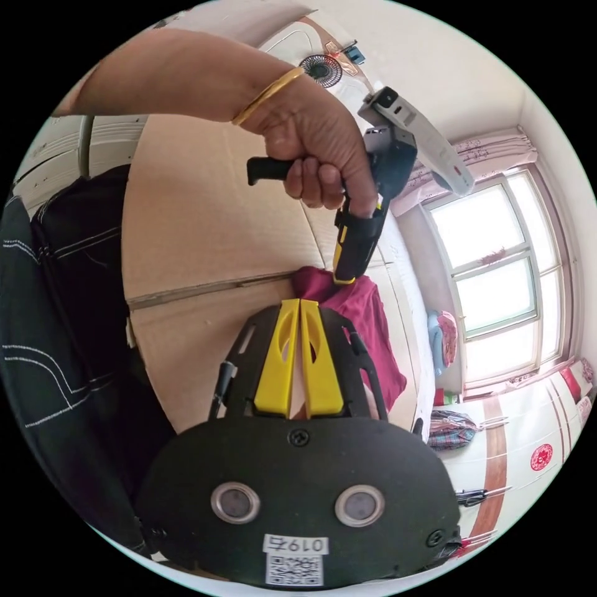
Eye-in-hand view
Find the depth of the point at (188, 257).
The point at (188, 257) sits 11.9 cm from the camera.

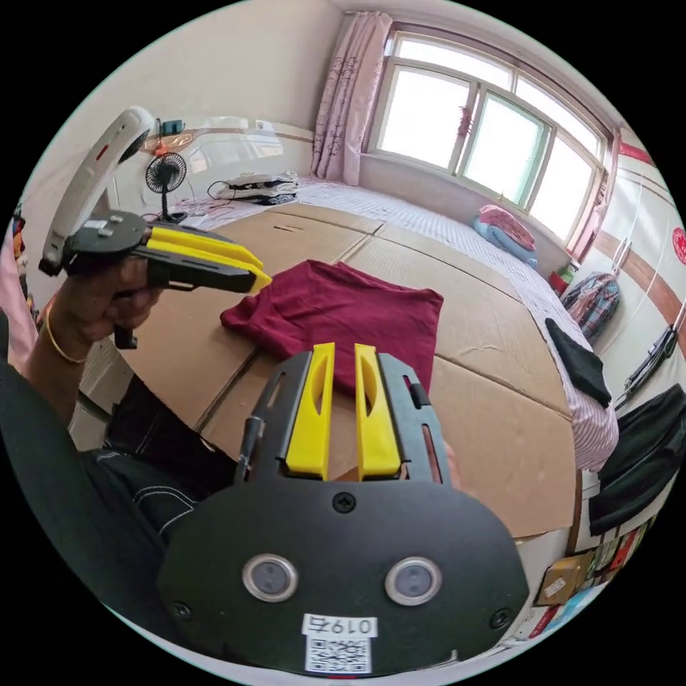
Find the depth of the point at (481, 479).
The point at (481, 479) sits 17.8 cm from the camera.

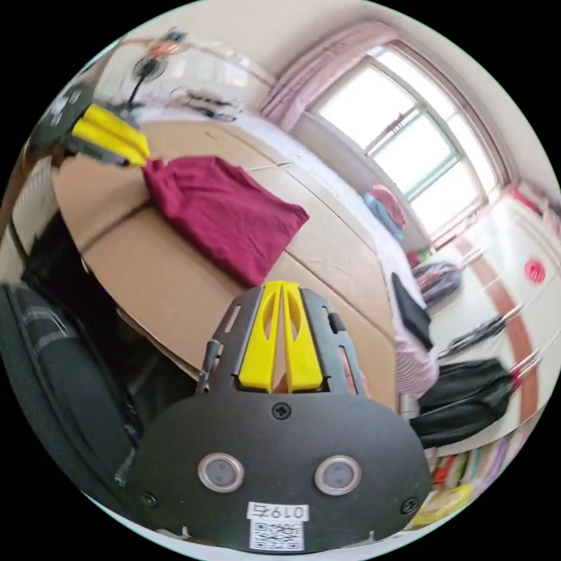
Find the depth of the point at (215, 314).
The point at (215, 314) sits 17.6 cm from the camera.

